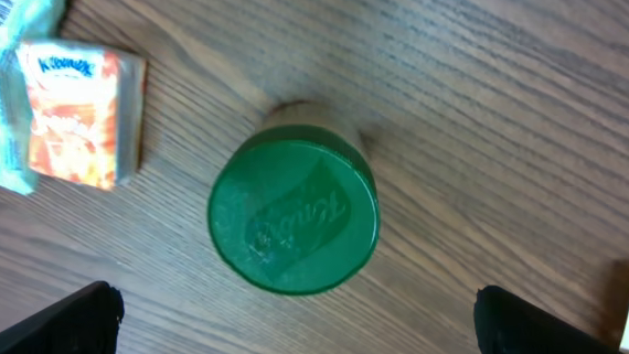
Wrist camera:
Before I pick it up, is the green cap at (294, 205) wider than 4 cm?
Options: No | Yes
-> Yes
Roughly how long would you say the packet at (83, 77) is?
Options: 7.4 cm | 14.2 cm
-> 7.4 cm
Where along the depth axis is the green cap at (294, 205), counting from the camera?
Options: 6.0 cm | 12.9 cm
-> 12.9 cm
